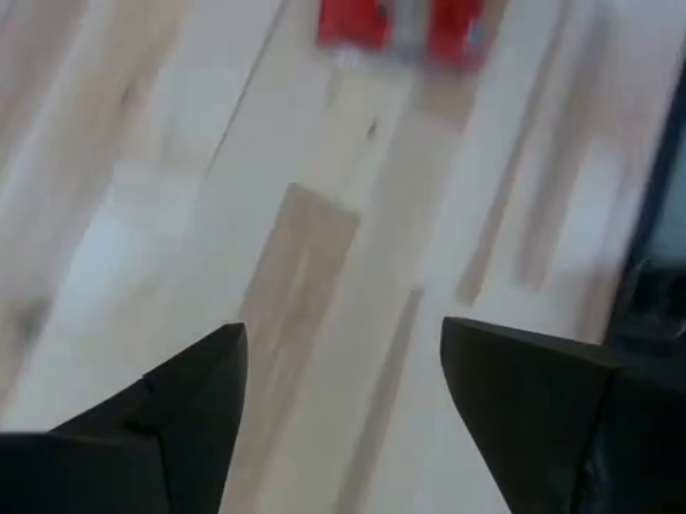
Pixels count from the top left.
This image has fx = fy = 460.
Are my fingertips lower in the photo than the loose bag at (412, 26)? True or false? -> True.
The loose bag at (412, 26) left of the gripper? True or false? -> false
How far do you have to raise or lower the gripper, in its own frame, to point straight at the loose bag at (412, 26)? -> 9.7 cm up.
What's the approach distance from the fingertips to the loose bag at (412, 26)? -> About 23.5 cm.
